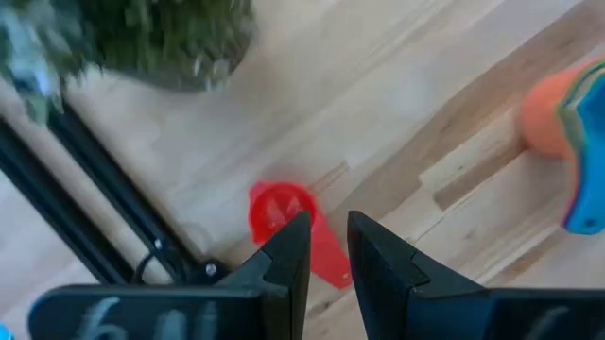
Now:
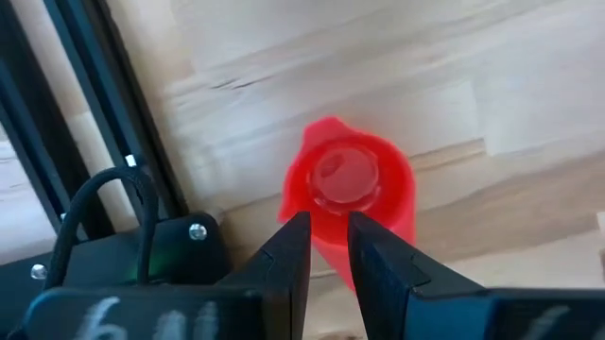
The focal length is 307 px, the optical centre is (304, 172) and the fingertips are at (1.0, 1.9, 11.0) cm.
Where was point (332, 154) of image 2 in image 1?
[267, 200]
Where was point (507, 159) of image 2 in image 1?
[361, 167]
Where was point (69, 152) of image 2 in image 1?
[119, 253]
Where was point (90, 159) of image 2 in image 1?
[132, 253]
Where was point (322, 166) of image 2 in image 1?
[265, 208]
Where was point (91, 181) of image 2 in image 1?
[138, 267]
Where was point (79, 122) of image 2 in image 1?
[122, 233]
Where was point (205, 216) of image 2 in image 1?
[213, 259]
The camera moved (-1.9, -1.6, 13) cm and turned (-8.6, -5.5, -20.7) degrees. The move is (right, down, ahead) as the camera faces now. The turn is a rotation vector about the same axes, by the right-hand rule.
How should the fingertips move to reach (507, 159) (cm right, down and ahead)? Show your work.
Same point in image 1: (361, 167)
Lens distortion: small
With the camera's turn undone = (361, 167) rotated by (8.6, 5.5, 20.7) degrees = (399, 147)
Parallax in x = 399 − 507 = -108 px
Pixels from centre = 399 − 304 = 95 px
Depth = (focal length × move right − pixels from centre × move ahead) / parallax = (307 × (-1.9) − 95 × 13) / (-108) = (-583.3 − 1235) / (-108) = -1818.3 / (-108) = 16.8 cm
Right of the camera = (x − centre x) × depth / focal length = (507 − 304) × 16.8 / 307 = 11.1 cm
Down from the camera = (y − centre y) × depth / focal length = (159 − 172) × 16.8 / 307 = -0.7 cm
From the fingertips = (right, down, depth) − fingertips = (11.1, -0.7, 16.8) − (1.0, 1.9, 11.0) = (10.1, -2.6, 5.8) cm
Is that point where the fingertips would close? no
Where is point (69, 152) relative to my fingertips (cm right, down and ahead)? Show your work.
Same point in image 1: (119, 253)
Lens distortion: small
With the camera's turn undone = (119, 253) rotated by (8.6, 5.5, 20.7) degrees = (151, 143)
Parallax in x = 151 − 69 = 82 px
Pixels from centre = 151 − 304 = -153 px
Depth = (focal length × move right − pixels from centre × move ahead) / parallax = (307 × (-1.9) − (-153) × 13) / 82 = (-583.3 − (-1989)) / 82 = 1405.7 / 82 = 17.1 cm
Right of the camera = (x − centre x) × depth / focal length = (69 − 304) × 17.1 / 307 = -13.1 cm
Down from the camera = (y − centre y) × depth / focal length = (152 − 172) × 17.1 / 307 = -1.1 cm
From the fingertips = (right, down, depth) − fingertips = (-13.1, -1.1, 17.1) − (1.0, 1.9, 11.0) = (-14.1, -3.0, 6.1) cm
Is that point where the fingertips would close? no
